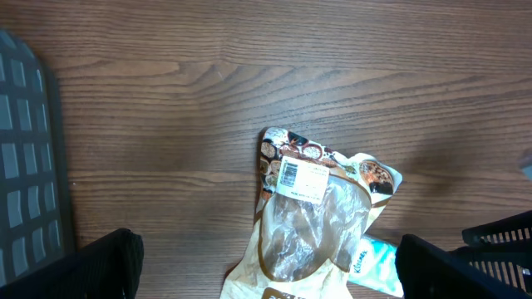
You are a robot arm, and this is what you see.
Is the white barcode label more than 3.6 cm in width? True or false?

True

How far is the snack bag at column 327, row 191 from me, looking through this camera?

The snack bag at column 327, row 191 sits about 27.1 cm away.

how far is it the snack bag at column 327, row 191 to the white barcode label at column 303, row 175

2.9 cm or so.

